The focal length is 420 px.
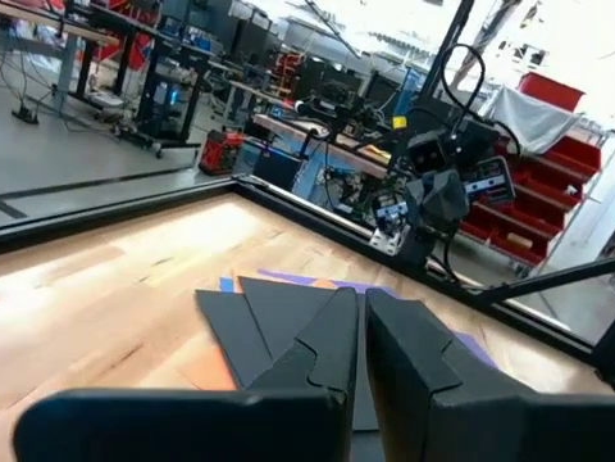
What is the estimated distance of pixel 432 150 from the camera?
22.38 inches

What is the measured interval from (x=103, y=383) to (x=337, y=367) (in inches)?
11.69

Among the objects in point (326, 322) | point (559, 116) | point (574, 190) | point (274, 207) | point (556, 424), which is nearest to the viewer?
point (556, 424)

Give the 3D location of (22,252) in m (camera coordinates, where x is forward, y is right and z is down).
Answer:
(0.410, -0.280, 0.021)

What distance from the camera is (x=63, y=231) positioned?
460mm

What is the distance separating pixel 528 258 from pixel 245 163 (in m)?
2.853

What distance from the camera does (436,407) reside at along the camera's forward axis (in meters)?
0.056

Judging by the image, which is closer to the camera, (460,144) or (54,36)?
(460,144)

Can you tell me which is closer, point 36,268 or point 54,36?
point 36,268

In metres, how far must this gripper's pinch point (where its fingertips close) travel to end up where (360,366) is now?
0.350

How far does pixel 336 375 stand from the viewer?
6.1 cm

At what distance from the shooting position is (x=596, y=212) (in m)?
4.870

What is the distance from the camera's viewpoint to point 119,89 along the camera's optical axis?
4.462 m

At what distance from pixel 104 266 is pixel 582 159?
4.306 meters

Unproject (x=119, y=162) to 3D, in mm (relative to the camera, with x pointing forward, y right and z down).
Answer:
(3463, -1553, -568)

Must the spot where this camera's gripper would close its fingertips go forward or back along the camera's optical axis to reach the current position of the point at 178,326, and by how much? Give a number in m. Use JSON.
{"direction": "forward", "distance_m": 0.285}

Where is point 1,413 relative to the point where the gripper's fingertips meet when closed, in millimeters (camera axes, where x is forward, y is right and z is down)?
(145, -199, 92)

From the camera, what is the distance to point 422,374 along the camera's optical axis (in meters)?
0.062

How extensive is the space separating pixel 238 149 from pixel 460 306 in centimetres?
323.5

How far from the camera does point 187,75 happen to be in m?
4.084

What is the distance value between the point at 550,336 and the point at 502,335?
0.116 m

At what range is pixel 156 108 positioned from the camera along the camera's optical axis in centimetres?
405.9

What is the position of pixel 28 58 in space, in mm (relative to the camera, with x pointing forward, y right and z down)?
(4045, -2693, -1667)

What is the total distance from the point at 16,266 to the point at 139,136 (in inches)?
156.83

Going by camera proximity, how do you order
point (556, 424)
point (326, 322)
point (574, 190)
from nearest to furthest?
point (556, 424)
point (326, 322)
point (574, 190)

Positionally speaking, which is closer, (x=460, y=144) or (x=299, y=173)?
(x=460, y=144)

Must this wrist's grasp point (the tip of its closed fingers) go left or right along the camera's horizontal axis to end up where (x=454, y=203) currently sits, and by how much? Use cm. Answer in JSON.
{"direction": "right", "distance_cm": 18.0}
